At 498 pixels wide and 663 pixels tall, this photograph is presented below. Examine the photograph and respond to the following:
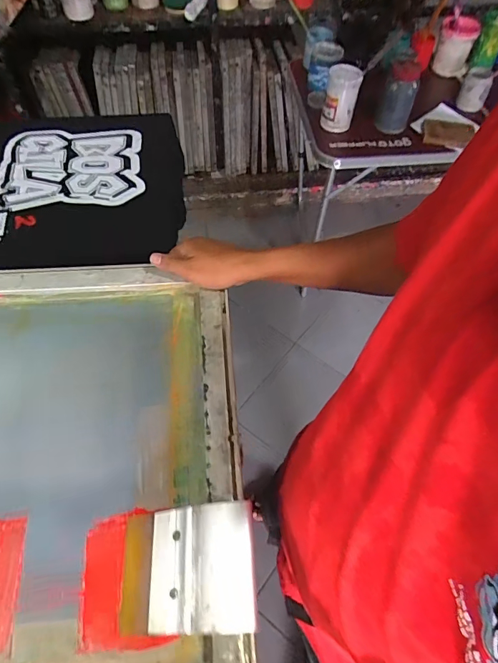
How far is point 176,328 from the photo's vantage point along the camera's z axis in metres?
0.54

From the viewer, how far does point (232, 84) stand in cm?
162.1

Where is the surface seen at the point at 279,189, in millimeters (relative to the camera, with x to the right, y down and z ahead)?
(145, -676, 2007)

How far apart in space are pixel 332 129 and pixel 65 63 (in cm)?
97.4

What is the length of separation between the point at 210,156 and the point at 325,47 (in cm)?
90.3

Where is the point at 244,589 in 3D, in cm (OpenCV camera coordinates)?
(-0.4, 21.3, 34.8)

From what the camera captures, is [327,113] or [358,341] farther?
[358,341]

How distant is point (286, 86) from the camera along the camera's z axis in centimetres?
161.7

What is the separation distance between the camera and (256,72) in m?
1.60

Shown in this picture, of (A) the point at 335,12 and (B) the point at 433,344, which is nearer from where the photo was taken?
(B) the point at 433,344

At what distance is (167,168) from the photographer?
2.713 feet

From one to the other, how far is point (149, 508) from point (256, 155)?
177.5cm

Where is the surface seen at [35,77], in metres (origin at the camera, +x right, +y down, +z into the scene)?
(-0.757, -0.902, 1.496)

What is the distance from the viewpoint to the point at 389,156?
1220 millimetres

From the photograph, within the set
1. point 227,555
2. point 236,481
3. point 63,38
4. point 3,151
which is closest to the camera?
point 227,555

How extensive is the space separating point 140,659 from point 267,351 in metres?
1.26

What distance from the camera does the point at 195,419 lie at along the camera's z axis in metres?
0.47

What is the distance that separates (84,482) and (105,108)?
162.3 centimetres

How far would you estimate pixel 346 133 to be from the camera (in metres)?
1.23

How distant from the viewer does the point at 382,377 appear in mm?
309

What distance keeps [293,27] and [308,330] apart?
1081 mm

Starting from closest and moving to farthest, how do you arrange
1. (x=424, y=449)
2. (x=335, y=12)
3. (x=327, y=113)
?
1. (x=424, y=449)
2. (x=327, y=113)
3. (x=335, y=12)

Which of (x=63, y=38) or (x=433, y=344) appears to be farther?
(x=63, y=38)
